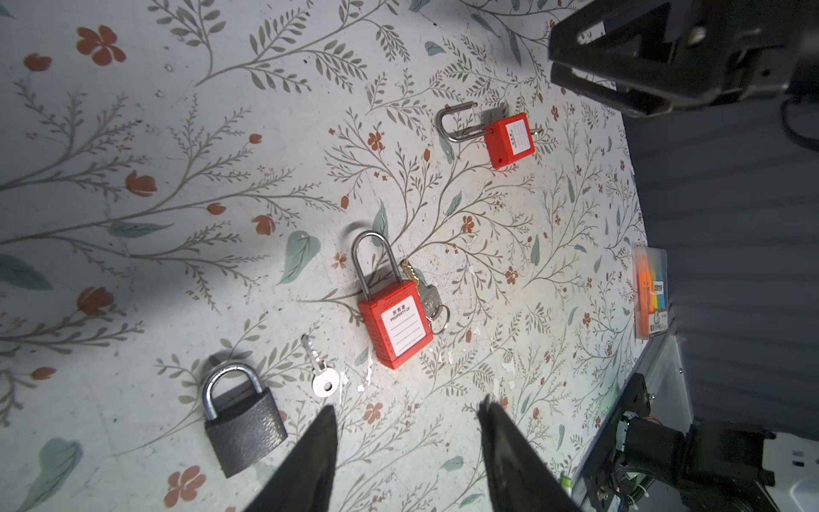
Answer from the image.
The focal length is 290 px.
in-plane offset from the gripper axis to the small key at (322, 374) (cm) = left: 5.4, down: 5.8
